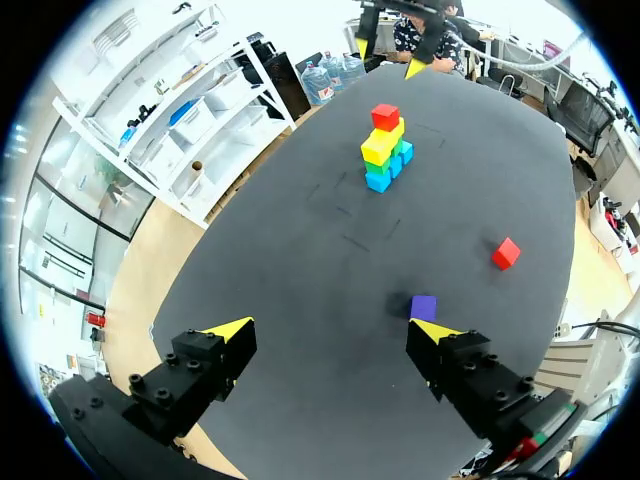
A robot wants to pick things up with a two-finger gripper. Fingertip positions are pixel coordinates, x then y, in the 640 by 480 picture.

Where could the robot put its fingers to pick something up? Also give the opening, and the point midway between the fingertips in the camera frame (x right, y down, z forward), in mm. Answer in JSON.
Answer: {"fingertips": [[364, 121], [404, 136]], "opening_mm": 74, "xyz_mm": [81, -175, 274]}

